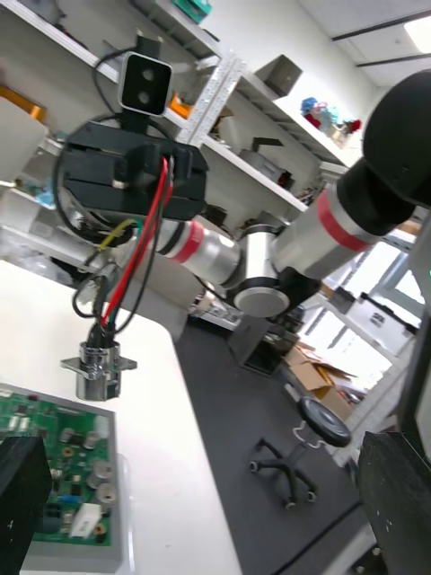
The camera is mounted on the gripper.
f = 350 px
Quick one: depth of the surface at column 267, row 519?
From the lens, the surface at column 267, row 519 is about 1.71 m away.
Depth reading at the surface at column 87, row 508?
As far as I can tell, the surface at column 87, row 508 is 0.26 m from the camera.
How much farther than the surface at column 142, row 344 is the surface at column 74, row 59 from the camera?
The distance from the camera to the surface at column 74, row 59 exceeds that to the surface at column 142, row 344 by 1.56 m.
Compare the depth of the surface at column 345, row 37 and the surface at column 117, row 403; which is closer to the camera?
Between the surface at column 345, row 37 and the surface at column 117, row 403, the one closer to the camera is the surface at column 117, row 403.
